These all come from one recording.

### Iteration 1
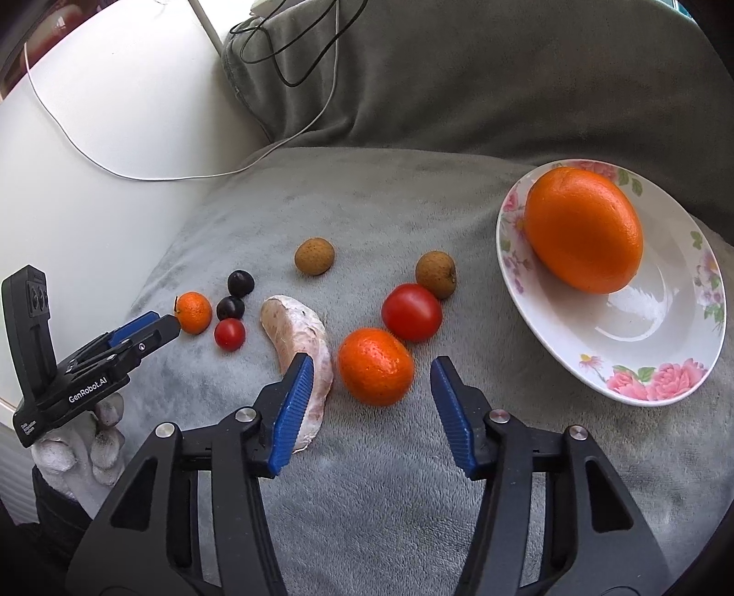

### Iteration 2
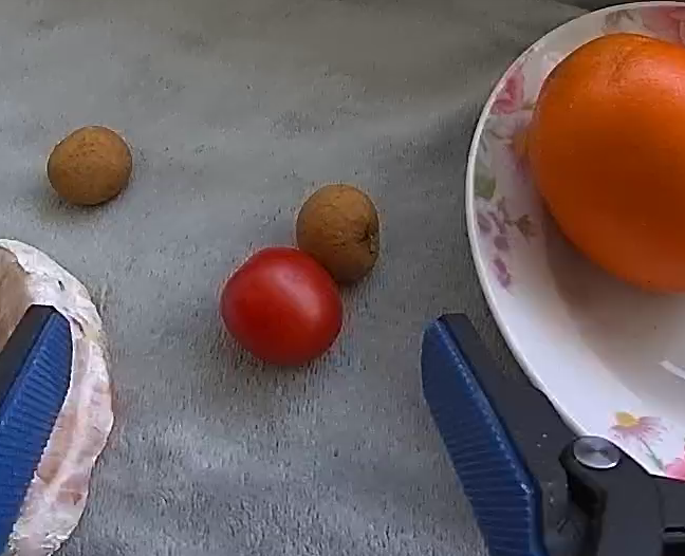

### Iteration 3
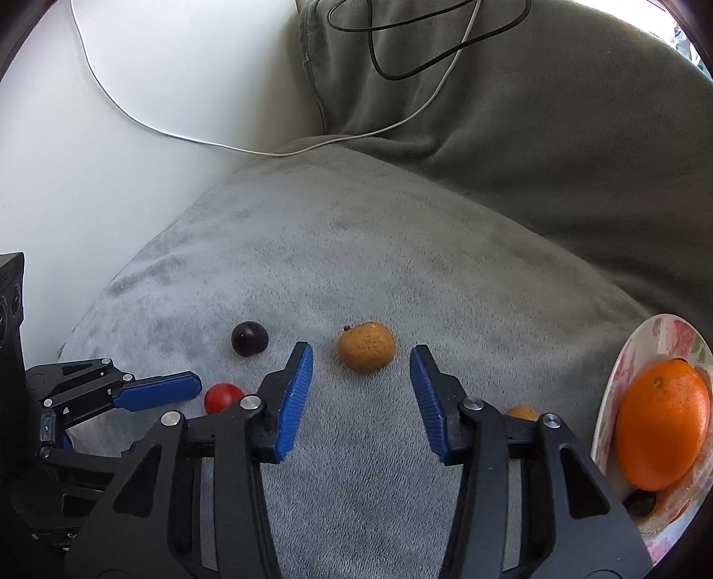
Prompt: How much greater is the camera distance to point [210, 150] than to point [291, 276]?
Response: roughly 6.9 centimetres

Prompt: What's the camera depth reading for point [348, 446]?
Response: roughly 12.1 centimetres

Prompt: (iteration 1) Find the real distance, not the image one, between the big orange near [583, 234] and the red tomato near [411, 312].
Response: roughly 9.6 centimetres

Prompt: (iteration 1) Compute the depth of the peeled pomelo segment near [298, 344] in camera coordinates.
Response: roughly 15.2 centimetres

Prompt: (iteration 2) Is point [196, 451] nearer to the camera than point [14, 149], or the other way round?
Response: point [196, 451]

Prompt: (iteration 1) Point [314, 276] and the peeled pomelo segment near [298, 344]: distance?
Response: roughly 7.1 centimetres

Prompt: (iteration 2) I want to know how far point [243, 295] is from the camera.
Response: roughly 17.1 centimetres

